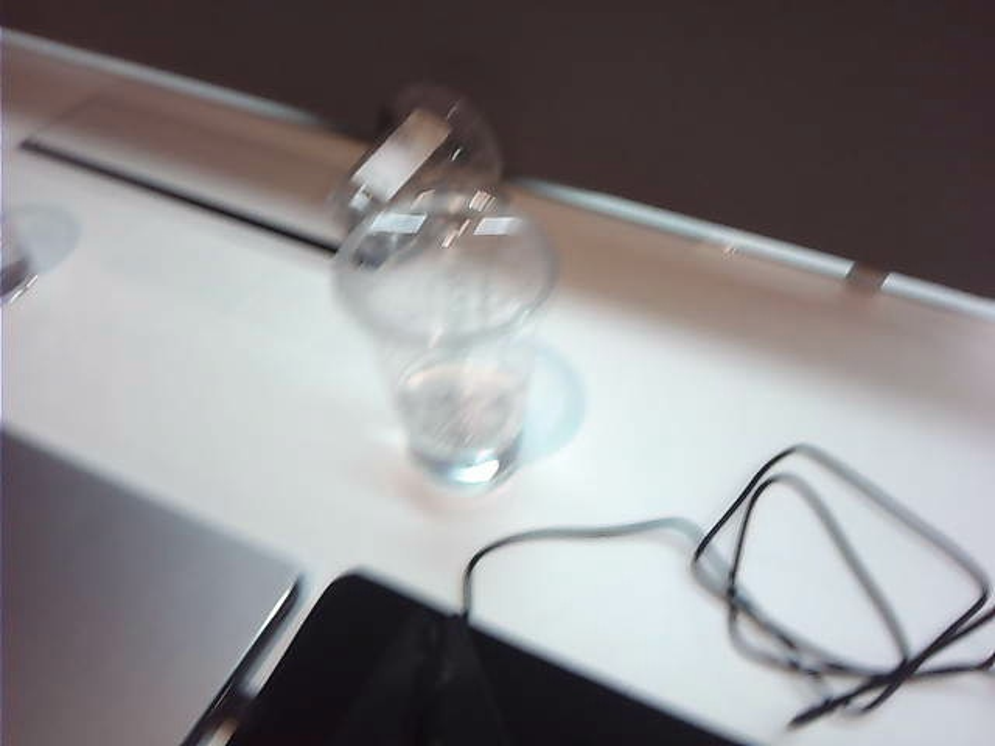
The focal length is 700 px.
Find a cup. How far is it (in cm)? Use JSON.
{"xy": [446, 272], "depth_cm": 29.7}
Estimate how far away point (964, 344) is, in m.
0.469
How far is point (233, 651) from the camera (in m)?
0.316
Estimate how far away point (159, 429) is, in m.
0.422
